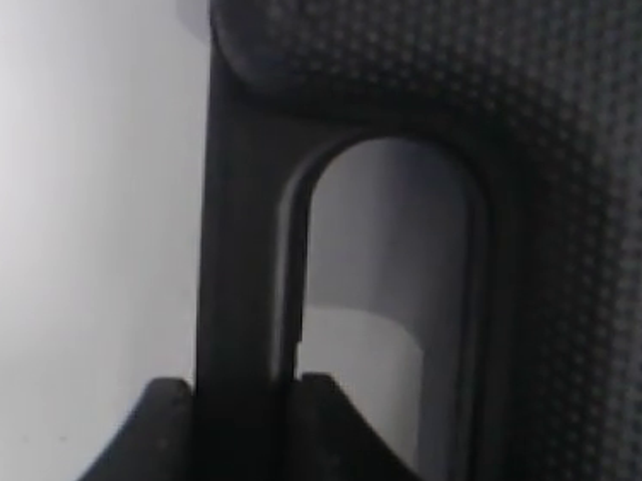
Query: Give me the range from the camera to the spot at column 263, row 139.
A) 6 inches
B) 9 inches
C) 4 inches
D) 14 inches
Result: C)
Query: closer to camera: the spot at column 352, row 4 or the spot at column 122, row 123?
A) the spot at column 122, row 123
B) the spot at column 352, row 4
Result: B)
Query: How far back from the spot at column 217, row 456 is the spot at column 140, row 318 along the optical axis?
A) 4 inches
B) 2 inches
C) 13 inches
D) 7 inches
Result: B)
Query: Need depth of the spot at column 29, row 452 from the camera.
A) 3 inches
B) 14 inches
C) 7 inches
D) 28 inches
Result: C)
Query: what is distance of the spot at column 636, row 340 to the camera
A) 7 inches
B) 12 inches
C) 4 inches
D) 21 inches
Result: C)
